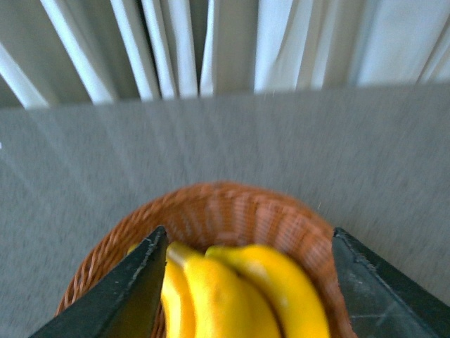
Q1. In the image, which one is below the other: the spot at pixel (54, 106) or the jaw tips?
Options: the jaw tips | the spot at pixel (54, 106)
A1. the jaw tips

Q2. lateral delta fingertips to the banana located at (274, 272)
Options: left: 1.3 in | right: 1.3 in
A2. right: 1.3 in

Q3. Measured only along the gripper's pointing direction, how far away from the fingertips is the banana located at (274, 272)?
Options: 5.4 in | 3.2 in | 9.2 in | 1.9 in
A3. 3.2 in

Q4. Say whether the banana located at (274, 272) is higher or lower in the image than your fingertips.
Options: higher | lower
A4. lower

